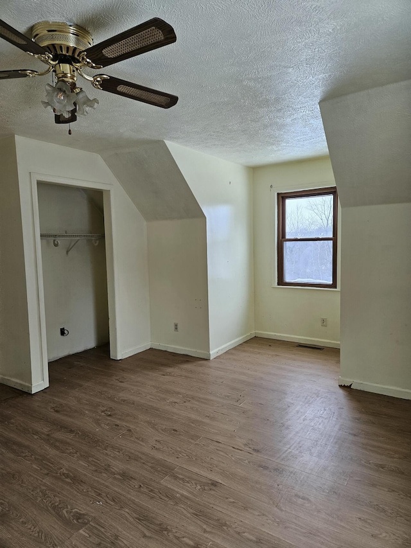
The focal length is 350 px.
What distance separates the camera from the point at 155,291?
4.65 meters

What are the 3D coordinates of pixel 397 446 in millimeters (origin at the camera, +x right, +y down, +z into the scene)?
(1305, 1173, 2398)

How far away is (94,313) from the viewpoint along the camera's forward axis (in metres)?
4.88

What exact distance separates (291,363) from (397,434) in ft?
5.21

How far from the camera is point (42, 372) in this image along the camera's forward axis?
3.49 metres

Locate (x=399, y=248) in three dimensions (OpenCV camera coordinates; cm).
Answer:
(169, -22, 309)

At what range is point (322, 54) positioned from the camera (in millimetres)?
1901

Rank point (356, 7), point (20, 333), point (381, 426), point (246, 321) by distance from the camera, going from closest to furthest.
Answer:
point (356, 7) < point (381, 426) < point (20, 333) < point (246, 321)

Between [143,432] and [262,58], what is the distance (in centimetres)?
260

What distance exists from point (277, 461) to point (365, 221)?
85.5 inches

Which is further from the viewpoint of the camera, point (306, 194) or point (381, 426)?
point (306, 194)

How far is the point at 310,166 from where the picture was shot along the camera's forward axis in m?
4.55

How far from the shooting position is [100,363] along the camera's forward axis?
4207mm

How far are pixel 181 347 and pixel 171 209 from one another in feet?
5.69

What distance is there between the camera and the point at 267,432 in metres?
2.63

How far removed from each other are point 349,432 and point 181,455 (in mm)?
1240

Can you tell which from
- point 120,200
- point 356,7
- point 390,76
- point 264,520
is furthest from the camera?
point 120,200

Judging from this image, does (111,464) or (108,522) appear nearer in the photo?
(108,522)

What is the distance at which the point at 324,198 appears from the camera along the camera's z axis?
15.1 ft

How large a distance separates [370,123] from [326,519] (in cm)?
256

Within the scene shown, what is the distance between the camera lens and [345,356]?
3.39m

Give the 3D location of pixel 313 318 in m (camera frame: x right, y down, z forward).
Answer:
(1.45, 0.59, 4.73)
